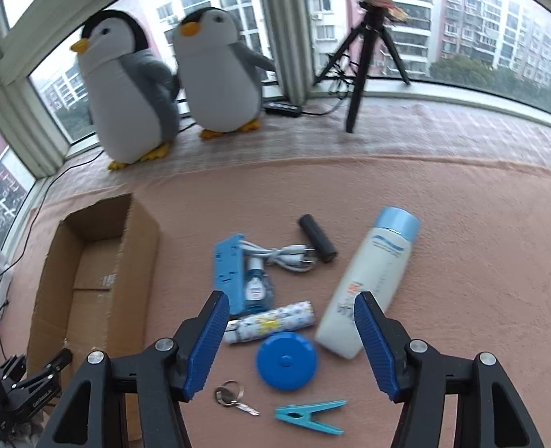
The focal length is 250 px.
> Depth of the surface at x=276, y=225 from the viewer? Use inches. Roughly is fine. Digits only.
11
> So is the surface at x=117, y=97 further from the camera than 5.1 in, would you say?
yes
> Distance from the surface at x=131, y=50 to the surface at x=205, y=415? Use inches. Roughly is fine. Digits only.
19
